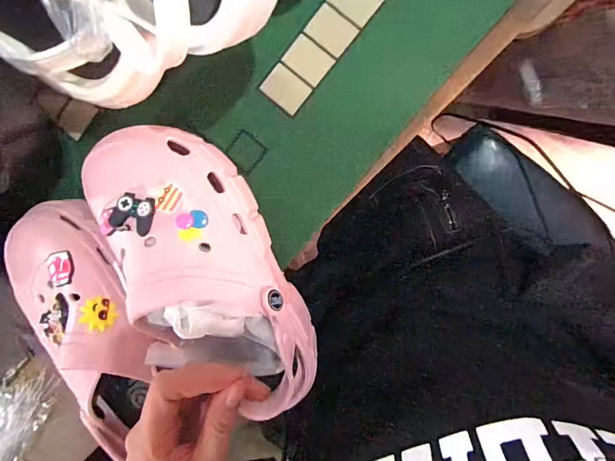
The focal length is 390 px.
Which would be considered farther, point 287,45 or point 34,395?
point 34,395

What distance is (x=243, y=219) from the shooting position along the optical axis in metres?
0.306

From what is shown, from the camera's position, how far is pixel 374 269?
431 millimetres

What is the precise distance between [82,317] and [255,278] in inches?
5.21

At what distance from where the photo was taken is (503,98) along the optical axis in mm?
948

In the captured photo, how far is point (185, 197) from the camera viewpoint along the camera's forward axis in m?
0.282

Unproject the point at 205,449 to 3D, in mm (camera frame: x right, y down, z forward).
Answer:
(-60, 126, 227)

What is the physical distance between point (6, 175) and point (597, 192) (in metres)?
1.254

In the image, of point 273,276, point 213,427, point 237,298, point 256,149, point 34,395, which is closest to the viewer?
point 213,427

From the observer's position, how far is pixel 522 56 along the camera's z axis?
904 mm

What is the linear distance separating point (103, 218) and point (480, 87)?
917mm

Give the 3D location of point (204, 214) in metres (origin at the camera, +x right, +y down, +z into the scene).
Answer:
(-0.077, -0.012, 0.282)

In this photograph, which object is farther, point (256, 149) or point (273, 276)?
point (256, 149)

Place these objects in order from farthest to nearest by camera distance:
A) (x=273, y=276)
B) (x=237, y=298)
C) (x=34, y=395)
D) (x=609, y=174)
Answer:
(x=609, y=174), (x=34, y=395), (x=273, y=276), (x=237, y=298)

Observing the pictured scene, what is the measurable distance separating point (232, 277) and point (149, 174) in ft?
0.322

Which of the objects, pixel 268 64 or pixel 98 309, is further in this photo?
pixel 268 64

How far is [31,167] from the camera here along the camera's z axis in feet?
1.063

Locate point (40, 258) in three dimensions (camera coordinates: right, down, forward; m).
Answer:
(-0.213, 0.022, 0.299)

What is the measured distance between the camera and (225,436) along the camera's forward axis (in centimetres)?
23.1

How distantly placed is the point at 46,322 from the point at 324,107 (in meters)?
0.302

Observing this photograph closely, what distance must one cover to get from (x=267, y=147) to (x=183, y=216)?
10.9 cm

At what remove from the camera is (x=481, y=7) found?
1.041ft

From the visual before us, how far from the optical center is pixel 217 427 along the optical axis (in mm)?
226
